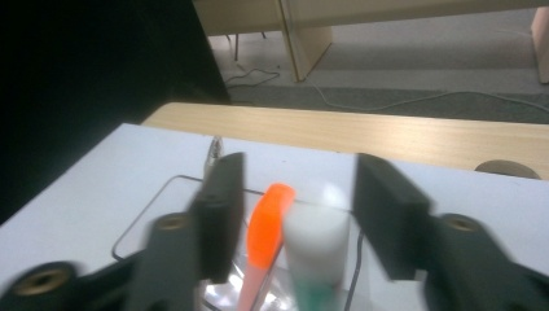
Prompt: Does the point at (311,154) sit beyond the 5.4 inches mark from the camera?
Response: Yes

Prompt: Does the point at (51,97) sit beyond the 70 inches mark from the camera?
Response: No

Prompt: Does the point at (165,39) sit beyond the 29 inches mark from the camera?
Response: Yes

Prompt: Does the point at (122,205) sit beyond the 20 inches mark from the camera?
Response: No

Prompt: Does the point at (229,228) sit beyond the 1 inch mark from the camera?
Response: Yes

